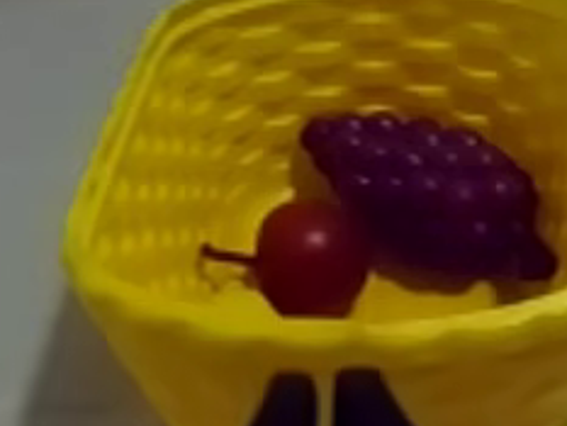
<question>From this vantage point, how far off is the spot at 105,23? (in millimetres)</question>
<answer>That's 645 millimetres.</answer>
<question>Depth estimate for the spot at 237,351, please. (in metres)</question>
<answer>About 0.247 metres from the camera.</answer>
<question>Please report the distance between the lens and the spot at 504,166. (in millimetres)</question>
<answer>About 383 millimetres.</answer>
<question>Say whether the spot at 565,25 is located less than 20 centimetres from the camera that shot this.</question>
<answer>no</answer>
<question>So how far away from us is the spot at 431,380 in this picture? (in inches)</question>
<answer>It's roughly 9.6 inches from the lens.</answer>
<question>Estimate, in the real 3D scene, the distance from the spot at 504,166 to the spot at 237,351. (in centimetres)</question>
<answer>That's roughly 18.0 centimetres.</answer>
